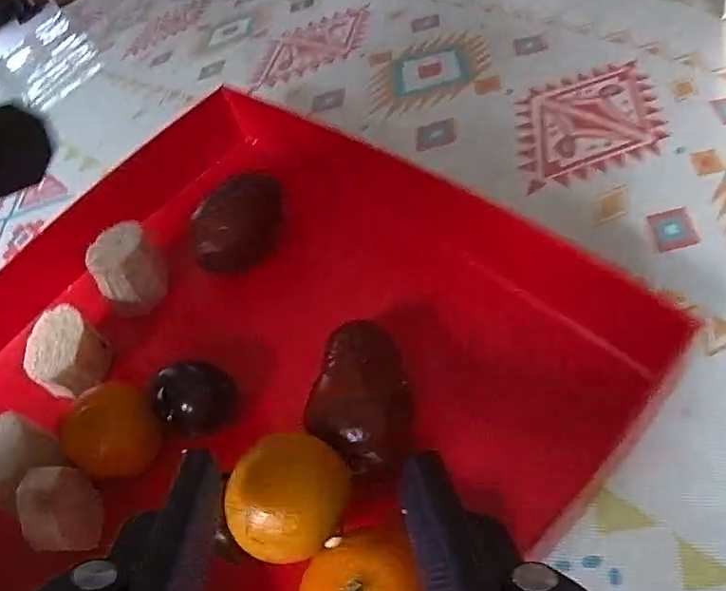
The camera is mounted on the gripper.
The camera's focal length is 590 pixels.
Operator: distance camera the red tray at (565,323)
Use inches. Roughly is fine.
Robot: 7
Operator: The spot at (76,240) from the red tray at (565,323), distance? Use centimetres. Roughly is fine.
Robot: 21
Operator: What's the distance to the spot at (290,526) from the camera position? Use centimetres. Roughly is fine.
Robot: 13
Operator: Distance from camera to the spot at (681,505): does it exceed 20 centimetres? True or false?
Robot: False
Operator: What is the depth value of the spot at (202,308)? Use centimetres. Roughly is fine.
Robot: 22
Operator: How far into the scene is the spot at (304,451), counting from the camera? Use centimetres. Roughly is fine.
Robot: 14
